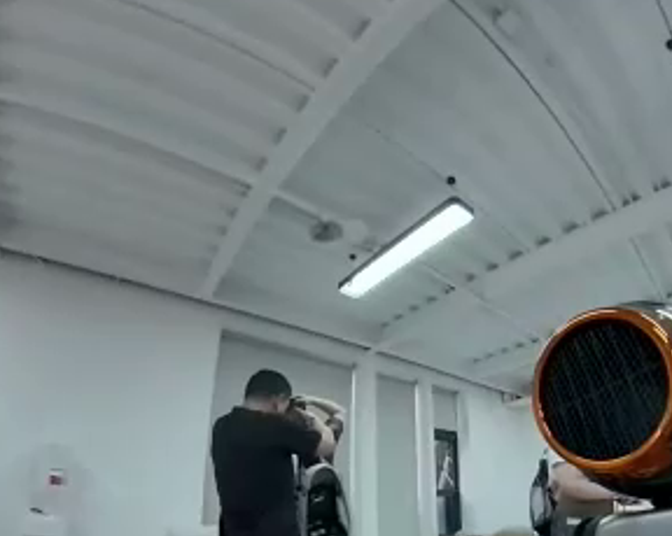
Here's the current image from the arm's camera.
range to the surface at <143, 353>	2.83 m
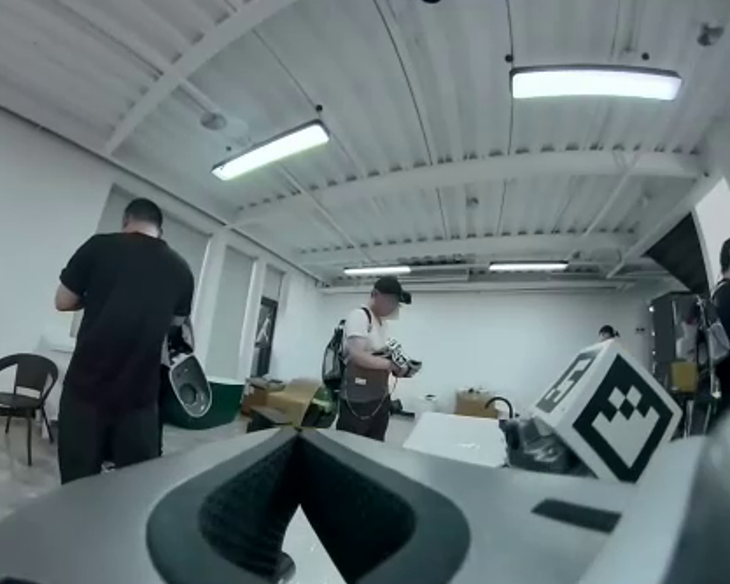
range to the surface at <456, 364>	4.83 m
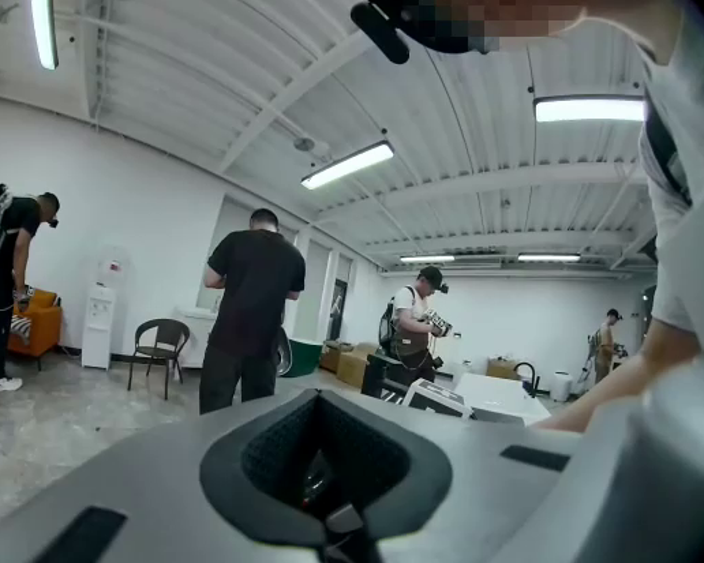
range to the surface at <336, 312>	4.98 m
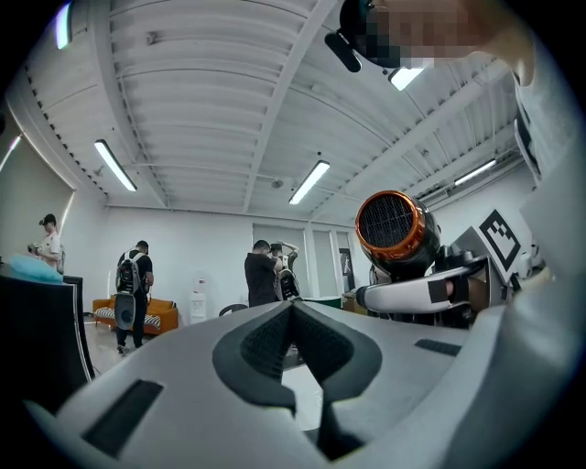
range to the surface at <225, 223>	3.24 m
